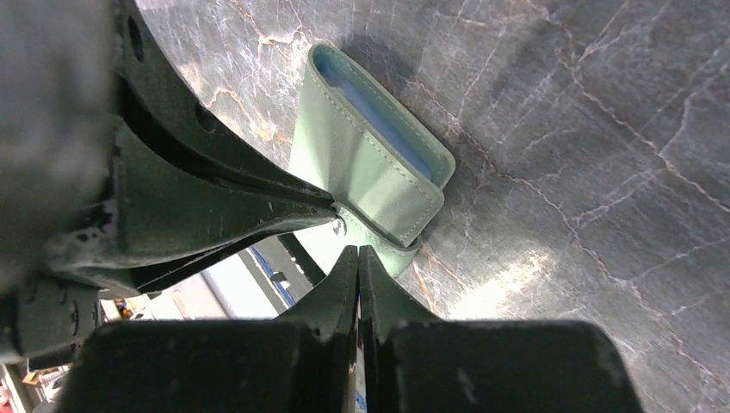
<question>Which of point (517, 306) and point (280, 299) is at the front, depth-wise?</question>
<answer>Point (517, 306).</answer>
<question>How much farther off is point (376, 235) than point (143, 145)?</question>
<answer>About 3.3 in further away.</answer>
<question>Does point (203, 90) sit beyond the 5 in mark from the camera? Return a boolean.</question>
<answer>True</answer>
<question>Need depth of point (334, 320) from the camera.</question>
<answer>That's 2.9 in.</answer>
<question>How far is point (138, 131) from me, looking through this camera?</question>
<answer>2.9 in from the camera.</answer>
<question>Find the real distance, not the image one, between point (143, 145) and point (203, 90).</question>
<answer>9.6 in</answer>
